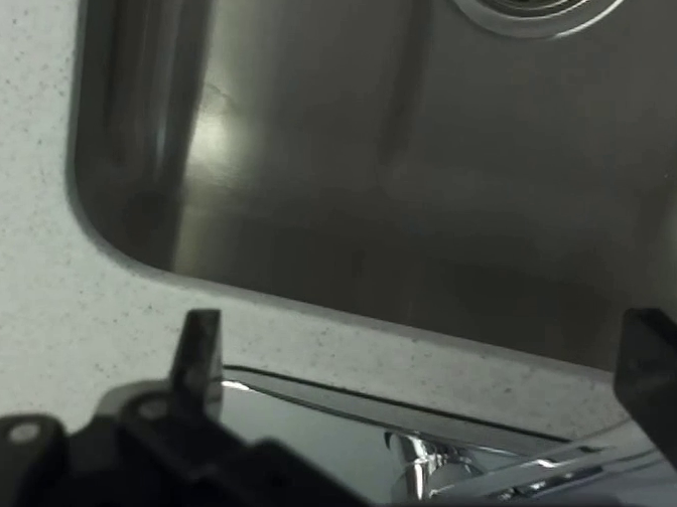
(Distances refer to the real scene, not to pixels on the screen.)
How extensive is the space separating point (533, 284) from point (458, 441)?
15.5cm

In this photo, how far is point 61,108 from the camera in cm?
27.4

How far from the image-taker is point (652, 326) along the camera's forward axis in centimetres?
15.2

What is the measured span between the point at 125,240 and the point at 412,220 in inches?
7.61

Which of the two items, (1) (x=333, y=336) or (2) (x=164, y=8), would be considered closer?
(1) (x=333, y=336)

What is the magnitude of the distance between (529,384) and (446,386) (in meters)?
0.036

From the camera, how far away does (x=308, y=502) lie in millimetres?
88

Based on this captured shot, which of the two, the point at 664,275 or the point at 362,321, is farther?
the point at 664,275

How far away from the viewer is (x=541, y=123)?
0.441m

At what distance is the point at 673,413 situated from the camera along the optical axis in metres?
0.143

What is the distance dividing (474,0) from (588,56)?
0.072m

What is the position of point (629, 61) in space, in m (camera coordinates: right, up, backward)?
(0.160, 0.107, -0.425)

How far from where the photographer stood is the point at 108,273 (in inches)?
12.17

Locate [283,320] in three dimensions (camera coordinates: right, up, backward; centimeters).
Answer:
(-2.4, -2.9, -32.0)

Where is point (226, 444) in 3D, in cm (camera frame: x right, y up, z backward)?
(-1.6, -2.7, -10.3)

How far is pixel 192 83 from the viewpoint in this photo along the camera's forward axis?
0.419m

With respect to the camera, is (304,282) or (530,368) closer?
(530,368)

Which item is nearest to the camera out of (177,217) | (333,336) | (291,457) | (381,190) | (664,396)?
(291,457)

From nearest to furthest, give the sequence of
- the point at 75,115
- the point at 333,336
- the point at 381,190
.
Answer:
the point at 75,115 → the point at 333,336 → the point at 381,190

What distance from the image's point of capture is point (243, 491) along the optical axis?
89mm

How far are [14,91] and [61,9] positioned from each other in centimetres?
3.8

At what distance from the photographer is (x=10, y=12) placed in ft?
0.839

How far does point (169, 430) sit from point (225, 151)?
34.4cm
